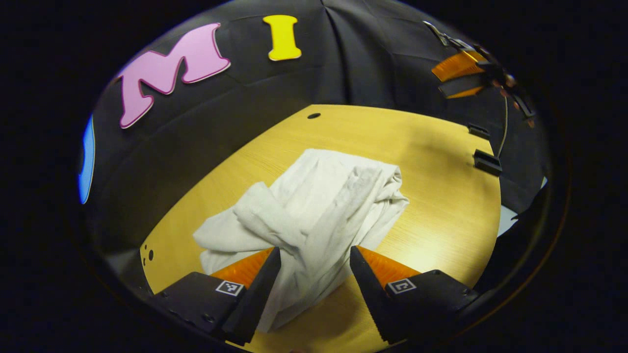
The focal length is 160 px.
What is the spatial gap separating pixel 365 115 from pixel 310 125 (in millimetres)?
182

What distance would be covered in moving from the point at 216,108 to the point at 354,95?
638 mm

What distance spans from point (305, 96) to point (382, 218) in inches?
23.99

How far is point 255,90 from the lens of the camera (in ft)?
1.307

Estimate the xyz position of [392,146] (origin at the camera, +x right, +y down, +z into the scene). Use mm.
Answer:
(172, -81, 305)

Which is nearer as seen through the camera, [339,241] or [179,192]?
[339,241]

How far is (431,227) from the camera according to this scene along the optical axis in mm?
156

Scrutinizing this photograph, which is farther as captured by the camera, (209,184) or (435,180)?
(209,184)

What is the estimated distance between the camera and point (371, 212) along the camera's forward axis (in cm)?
20.0

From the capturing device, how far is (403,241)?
157 mm

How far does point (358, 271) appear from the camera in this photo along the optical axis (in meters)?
0.102

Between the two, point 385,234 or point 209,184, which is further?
point 209,184

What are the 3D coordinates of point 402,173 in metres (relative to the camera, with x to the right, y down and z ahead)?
(0.155, -0.012, 0.245)

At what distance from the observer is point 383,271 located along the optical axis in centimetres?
8.2

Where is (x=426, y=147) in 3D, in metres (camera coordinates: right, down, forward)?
(0.249, -0.080, 0.275)

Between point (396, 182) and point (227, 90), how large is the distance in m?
0.483

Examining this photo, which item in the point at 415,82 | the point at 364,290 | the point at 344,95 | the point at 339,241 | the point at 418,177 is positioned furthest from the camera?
the point at 344,95

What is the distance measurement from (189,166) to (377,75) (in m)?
0.881

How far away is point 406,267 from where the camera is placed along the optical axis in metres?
0.081

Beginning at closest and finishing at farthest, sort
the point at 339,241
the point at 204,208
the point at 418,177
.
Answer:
the point at 339,241, the point at 418,177, the point at 204,208

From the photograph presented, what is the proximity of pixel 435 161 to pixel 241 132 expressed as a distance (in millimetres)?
536

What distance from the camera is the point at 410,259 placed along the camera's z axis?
5.36 inches

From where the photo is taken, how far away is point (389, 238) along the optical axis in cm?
16.7
